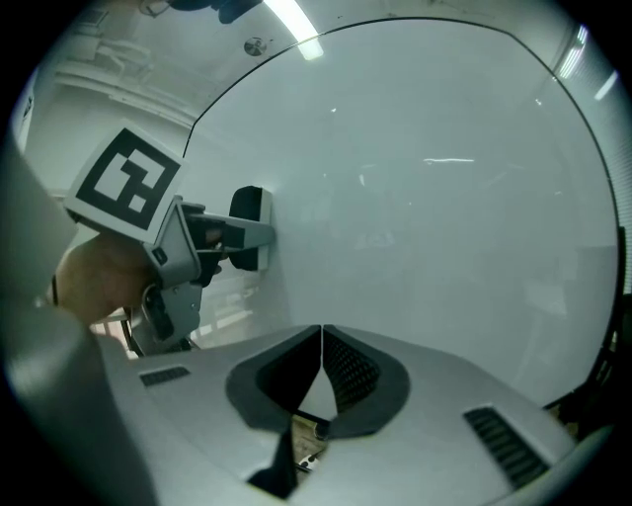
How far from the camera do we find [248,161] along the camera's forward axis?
22.1 centimetres

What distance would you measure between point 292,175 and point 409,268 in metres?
0.175

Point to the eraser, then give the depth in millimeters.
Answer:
(249, 210), 176 millimeters

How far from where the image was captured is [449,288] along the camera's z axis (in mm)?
111

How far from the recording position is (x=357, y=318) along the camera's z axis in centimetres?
14.7

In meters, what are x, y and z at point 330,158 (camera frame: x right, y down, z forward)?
(0.015, -0.111, 0.160)

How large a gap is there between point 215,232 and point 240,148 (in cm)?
21.9

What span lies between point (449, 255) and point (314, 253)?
0.453 feet

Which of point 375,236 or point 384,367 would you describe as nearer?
point 384,367

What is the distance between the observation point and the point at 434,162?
0.373ft

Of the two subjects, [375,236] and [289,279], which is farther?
[289,279]

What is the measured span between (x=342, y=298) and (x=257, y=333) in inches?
6.20

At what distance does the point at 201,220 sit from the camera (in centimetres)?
10.9

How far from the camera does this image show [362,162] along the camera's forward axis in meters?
0.144

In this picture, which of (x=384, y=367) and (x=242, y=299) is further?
(x=242, y=299)

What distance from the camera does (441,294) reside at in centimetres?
11.4

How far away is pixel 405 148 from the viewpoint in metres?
0.125

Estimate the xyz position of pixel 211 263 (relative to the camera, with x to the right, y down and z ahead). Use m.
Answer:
(-0.106, 0.012, 0.131)
